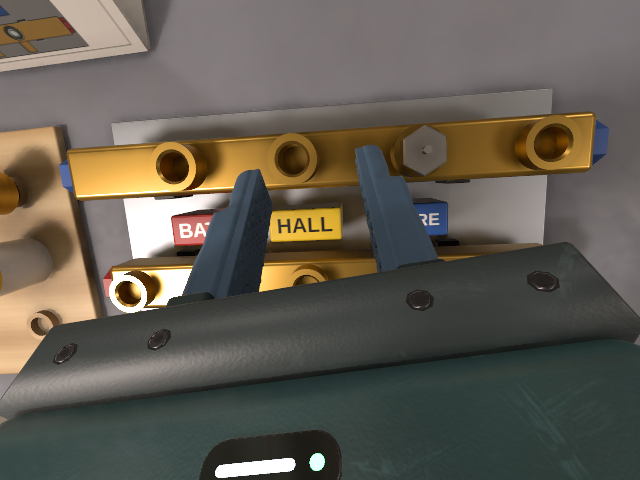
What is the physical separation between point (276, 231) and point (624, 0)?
0.290 metres

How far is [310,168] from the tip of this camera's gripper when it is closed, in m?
0.039

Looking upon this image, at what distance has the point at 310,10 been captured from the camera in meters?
0.251

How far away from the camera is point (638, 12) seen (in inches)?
9.19

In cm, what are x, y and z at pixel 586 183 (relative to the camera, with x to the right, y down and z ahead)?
(20.4, -4.3, 25.7)

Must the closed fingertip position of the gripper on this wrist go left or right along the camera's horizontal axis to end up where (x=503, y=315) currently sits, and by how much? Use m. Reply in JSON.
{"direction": "right", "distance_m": 0.033}

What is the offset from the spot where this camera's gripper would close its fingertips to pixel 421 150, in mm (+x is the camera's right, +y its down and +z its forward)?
(55, -17, 19)

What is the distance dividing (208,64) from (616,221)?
340 mm

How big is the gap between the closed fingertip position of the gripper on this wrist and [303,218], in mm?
79

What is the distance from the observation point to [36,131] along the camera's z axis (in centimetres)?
27.7

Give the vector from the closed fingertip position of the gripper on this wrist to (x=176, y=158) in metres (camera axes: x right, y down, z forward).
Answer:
(-0.086, -0.023, 0.059)

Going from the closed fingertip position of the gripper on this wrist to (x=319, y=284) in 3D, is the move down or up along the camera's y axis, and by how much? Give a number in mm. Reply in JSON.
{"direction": "down", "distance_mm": 37}

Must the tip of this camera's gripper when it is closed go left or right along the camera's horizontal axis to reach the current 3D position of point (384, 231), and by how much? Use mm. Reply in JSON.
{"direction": "right", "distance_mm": 22}

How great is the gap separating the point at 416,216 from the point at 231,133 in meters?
0.209

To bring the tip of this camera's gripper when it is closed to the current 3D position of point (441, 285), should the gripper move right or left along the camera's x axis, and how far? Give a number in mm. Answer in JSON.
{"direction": "right", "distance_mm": 26}

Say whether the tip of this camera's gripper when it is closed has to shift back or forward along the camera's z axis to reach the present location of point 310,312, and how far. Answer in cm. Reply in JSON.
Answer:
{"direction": "back", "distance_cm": 8.7}

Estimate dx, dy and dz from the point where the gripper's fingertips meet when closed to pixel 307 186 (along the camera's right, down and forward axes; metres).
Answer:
(-0.004, -0.005, 0.057)

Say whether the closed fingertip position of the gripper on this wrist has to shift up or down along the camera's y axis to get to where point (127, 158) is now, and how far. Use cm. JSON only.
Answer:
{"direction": "up", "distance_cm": 2.4}

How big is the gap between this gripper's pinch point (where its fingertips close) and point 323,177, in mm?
55

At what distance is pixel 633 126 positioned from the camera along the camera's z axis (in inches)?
9.72
